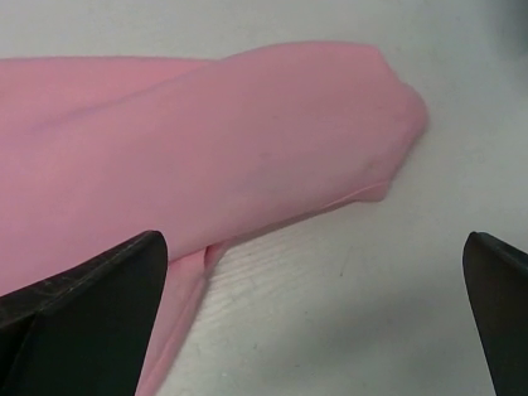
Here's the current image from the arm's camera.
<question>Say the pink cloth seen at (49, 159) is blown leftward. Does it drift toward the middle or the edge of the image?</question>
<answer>The edge</answer>
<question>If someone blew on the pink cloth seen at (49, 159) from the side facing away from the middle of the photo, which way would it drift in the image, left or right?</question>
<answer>Right</answer>
